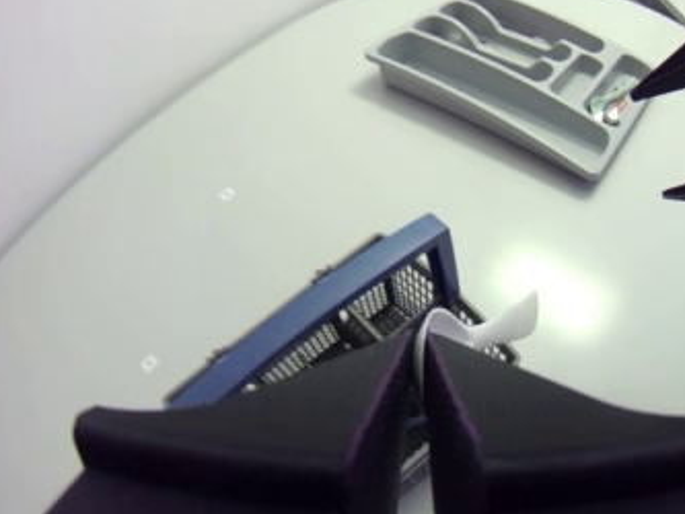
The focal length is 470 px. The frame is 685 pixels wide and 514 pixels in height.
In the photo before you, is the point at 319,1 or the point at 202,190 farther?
the point at 319,1

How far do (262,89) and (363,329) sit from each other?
1.634 ft

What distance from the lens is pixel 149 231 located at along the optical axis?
0.58 meters

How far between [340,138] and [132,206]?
30.8 centimetres

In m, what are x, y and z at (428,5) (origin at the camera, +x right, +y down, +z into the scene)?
(0.150, -0.473, 0.774)

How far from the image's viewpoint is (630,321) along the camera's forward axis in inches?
15.64

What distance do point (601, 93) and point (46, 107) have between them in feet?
2.70

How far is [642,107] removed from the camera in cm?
54.0

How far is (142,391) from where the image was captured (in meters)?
0.46

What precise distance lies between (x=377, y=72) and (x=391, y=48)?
0.171 ft

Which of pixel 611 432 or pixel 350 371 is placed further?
pixel 350 371

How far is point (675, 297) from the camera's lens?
397 mm

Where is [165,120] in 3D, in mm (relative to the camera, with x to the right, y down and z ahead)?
(-297, -217, 707)

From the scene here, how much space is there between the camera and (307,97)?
668mm

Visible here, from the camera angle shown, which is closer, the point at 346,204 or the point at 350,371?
the point at 350,371

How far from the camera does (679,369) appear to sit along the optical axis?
35.8 centimetres

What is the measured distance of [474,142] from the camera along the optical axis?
55.9 centimetres
